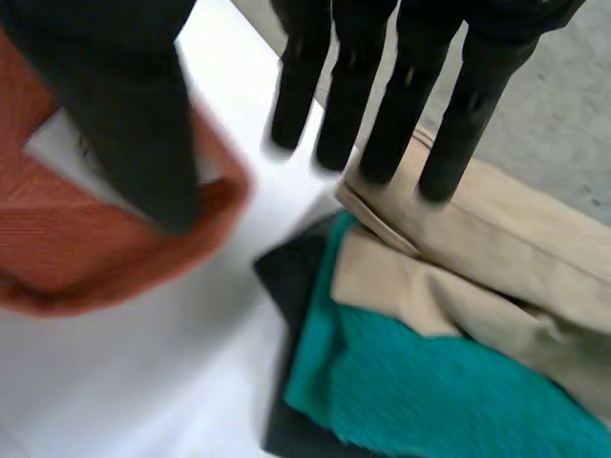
**Question:** Estimate how far the spot at <210, 289> lies from the spot at <65, 411> in the physical scene. Use m. Format: JSON
**Answer:** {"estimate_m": 0.099}

**Question:** Estimate how far the spot at <276, 231> lies from the spot at <115, 326> in the physical scene. Use m. Format: JSON
**Answer:** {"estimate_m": 0.160}

**Question:** Estimate how far the spot at <597, 92> lies from the spot at <438, 403> in the physical scene. Use m. Format: JSON
**Answer:** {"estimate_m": 0.501}

**Question:** Does the spot at <65, 411> fall at a range of less than 0.27 m from the camera? Format: JSON
**Answer:** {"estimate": true}

**Question:** Looking at this photo, is the spot at <597, 92> farther from the camera than the spot at <449, 305>? Format: JSON
**Answer:** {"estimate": true}

